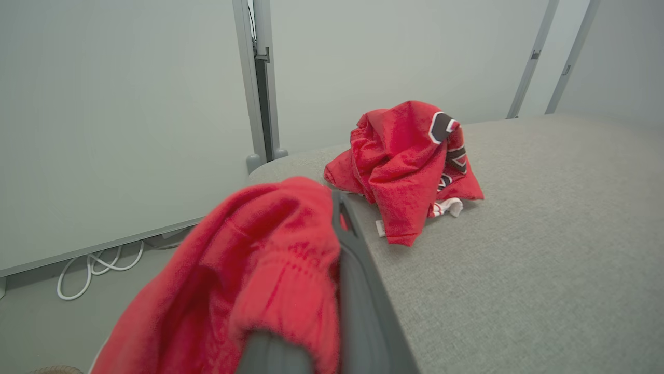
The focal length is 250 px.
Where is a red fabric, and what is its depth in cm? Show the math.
Location: (404, 165)
Endpoints: (377, 202), (458, 122)
Size in pixels = sqrt((458 - 377)^2 + (202 - 122)^2) = 114 px
True size: about 10.0 cm
Distance from the camera = focal length * true size / size in pixels = 250 * 10.0 / 114 = 21.9 cm
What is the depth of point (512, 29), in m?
0.842
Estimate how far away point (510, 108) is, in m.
1.065
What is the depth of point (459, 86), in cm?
87.8
